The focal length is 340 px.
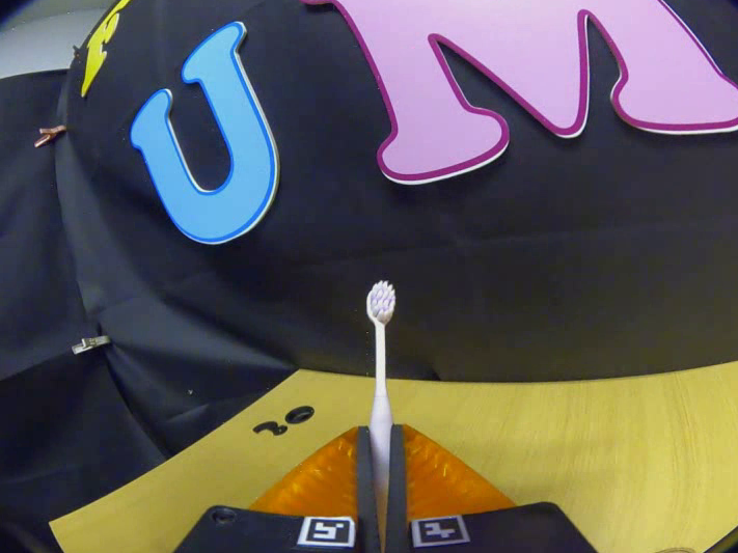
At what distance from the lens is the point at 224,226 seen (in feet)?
1.440

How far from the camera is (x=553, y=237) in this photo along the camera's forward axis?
10.59 inches

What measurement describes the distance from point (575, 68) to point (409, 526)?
0.321 m

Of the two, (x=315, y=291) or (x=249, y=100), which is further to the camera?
(x=315, y=291)

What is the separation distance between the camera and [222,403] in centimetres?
70.4

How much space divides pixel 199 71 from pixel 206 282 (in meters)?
0.403

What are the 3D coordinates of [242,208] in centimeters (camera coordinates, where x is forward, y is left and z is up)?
(40.6, 16.5, 10.2)

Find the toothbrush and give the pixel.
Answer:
[380, 366]

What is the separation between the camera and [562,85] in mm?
189

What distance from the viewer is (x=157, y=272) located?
2.018 ft

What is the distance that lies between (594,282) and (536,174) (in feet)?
0.434

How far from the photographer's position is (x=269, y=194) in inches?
14.84

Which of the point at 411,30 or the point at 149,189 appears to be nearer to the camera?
the point at 411,30

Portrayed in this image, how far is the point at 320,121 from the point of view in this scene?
11.93 inches

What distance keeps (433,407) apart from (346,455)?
36.1 cm

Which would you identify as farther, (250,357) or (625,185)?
(250,357)

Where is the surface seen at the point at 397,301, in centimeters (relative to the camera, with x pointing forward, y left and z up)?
(40.4, -3.4, -3.4)

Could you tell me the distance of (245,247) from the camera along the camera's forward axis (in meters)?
0.458
